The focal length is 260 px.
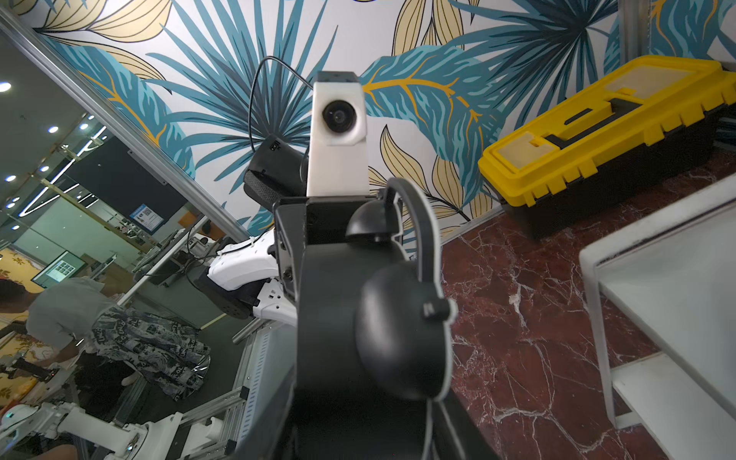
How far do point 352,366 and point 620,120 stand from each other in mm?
607

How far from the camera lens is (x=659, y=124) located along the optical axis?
42.2 cm

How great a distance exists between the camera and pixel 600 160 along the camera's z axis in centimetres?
45.4

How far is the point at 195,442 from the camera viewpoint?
0.749 meters

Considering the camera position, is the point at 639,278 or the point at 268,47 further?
the point at 268,47

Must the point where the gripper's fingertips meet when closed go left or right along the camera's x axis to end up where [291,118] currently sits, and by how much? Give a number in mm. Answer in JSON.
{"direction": "left", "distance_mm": 161}

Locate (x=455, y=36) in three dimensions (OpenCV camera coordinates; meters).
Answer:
(0.193, -0.363, 0.530)

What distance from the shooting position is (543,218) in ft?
1.731

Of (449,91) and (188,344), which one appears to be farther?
(188,344)

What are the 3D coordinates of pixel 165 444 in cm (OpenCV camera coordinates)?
(-57.6, 59.7, 76.0)

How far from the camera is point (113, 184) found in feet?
2.229

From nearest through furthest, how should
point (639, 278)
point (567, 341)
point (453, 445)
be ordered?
point (453, 445) < point (639, 278) < point (567, 341)

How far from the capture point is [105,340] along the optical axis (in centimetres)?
196.4

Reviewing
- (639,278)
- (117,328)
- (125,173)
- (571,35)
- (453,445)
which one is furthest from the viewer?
(117,328)

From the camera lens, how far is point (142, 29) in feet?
1.587

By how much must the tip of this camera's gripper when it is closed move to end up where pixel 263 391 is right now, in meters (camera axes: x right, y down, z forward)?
(-0.281, 0.386, 0.641)

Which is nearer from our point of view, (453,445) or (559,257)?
(453,445)

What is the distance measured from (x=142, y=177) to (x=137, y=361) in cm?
214.5

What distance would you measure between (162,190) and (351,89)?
2.721ft

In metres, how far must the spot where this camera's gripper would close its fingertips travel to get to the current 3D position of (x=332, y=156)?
0.125

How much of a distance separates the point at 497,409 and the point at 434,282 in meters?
0.491

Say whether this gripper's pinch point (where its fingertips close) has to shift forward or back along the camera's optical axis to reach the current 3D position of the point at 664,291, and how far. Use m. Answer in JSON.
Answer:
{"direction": "forward", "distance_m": 0.056}

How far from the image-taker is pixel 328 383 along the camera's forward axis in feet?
0.241

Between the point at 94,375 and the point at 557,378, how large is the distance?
316.2cm

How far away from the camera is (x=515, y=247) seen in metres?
0.598

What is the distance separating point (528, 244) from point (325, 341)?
0.638 meters

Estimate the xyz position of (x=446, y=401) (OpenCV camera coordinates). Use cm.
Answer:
(2.4, 4.6, 7.3)
